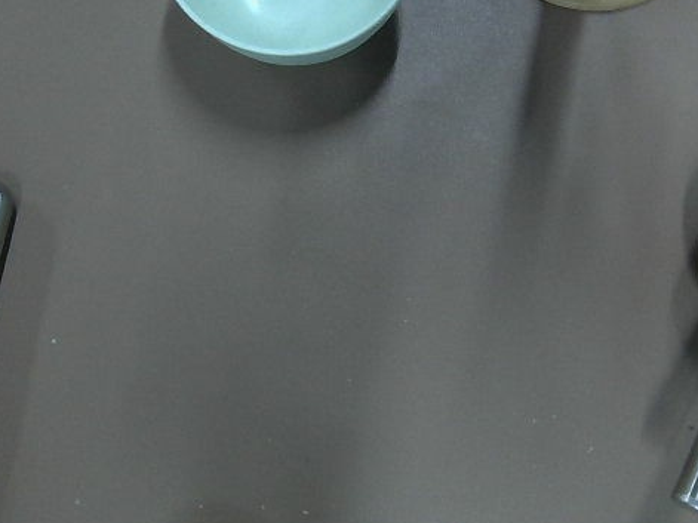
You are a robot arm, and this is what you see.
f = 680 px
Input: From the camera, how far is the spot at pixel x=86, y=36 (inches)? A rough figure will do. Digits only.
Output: 16
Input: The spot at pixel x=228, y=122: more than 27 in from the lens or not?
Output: Nope.
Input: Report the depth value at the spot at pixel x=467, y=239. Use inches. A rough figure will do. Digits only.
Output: 15
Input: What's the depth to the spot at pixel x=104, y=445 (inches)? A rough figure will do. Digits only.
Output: 15
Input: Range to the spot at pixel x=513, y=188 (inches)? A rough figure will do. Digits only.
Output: 15
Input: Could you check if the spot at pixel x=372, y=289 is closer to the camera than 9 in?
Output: Nope.
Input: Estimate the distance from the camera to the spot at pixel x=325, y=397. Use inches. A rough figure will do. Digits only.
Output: 15
